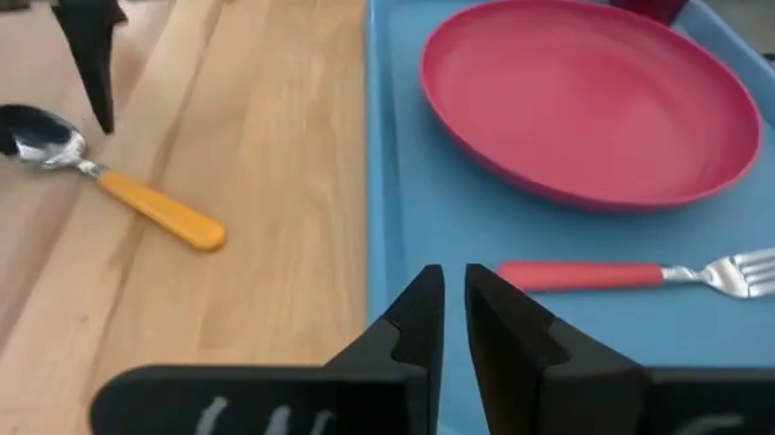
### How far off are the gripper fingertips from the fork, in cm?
about 23.9 centimetres

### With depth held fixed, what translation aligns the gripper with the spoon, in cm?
left by 25.3 centimetres; up by 0.5 centimetres

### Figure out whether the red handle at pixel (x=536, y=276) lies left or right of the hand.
right

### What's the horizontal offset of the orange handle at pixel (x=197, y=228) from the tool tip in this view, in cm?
left by 13.6 centimetres

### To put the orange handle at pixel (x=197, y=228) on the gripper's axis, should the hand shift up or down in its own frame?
down

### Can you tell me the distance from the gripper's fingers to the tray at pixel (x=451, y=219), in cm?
about 15.7 centimetres

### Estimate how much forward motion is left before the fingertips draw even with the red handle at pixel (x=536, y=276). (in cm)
about 11.2 centimetres

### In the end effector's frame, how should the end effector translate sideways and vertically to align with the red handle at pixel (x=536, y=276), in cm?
right by 6.0 centimetres; down by 6.3 centimetres

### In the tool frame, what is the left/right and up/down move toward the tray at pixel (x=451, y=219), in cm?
right by 1.5 centimetres; down by 4.3 centimetres

